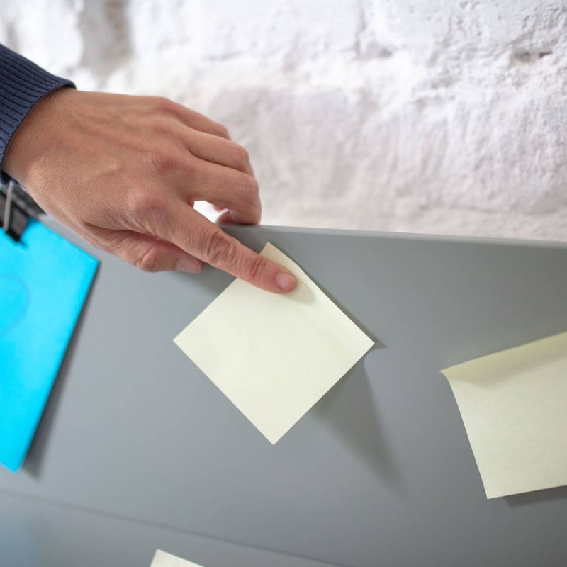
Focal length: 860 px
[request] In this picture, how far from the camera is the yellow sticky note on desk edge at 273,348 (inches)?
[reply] ~17.7 inches
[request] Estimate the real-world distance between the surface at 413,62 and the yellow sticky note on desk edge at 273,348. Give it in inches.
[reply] ~8.0 inches
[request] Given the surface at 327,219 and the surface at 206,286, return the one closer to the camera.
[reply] the surface at 206,286
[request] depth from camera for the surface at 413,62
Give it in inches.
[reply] ~20.6 inches
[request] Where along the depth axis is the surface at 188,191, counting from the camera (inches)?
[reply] ~18.4 inches
